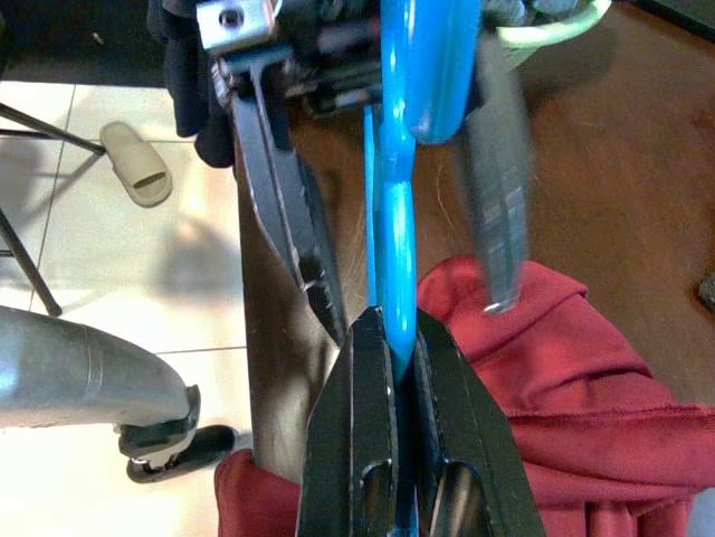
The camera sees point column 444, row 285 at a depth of 0.289 m.
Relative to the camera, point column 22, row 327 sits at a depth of 0.357 m.
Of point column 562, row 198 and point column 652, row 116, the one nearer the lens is point column 562, row 198.
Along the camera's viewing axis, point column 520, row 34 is 0.297 m out.
